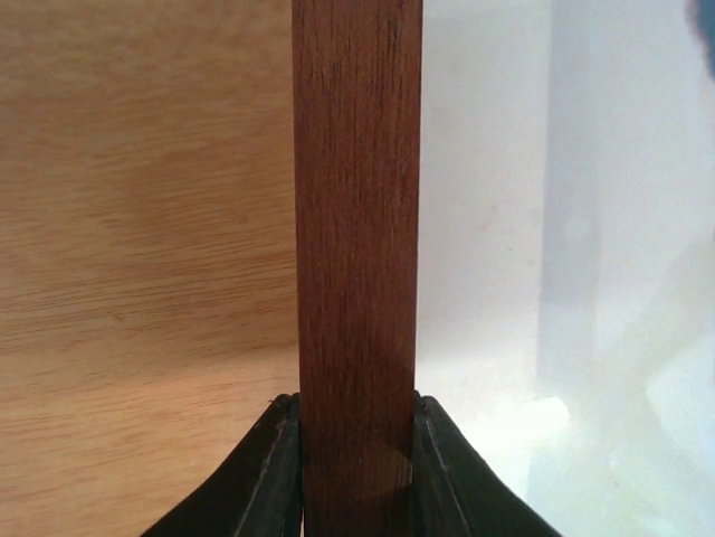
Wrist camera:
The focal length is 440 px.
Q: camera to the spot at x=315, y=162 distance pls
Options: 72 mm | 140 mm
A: 72 mm
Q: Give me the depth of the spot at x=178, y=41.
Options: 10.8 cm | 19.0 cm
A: 10.8 cm
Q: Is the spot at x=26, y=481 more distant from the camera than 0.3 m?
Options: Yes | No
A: No
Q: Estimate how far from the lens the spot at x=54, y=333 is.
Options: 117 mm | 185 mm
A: 117 mm
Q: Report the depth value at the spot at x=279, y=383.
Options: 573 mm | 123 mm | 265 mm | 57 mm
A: 123 mm
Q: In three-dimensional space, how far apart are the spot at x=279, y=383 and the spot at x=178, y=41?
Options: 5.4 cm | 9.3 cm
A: 9.3 cm
